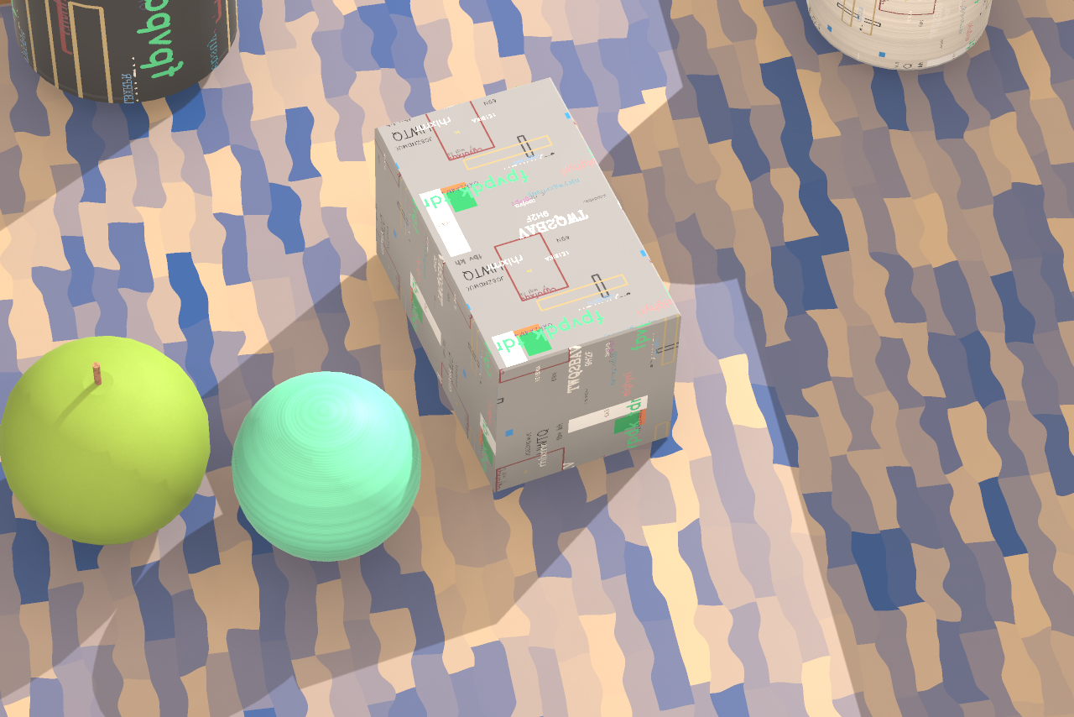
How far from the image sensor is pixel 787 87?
1.40 metres

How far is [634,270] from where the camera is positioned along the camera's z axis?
124.6 centimetres

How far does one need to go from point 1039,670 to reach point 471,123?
0.28 m

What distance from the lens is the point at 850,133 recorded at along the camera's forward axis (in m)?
1.39

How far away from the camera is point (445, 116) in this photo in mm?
1287

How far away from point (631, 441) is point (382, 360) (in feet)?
0.33

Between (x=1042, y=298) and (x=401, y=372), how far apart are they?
245 millimetres

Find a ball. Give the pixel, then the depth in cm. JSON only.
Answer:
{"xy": [326, 466], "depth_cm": 120.7}

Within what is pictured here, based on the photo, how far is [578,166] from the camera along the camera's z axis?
1.27m

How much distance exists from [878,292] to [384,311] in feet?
0.61

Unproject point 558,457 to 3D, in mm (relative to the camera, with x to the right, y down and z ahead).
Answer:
(8, 36, 1274)

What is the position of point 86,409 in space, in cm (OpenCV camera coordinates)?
(-15.5, 1.7, 121.1)

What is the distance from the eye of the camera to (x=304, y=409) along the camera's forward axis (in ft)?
3.98

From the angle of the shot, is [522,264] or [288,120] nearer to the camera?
[522,264]

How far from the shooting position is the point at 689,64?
55.28 inches

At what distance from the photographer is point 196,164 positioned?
4.479 feet

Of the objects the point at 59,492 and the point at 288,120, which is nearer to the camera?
the point at 59,492
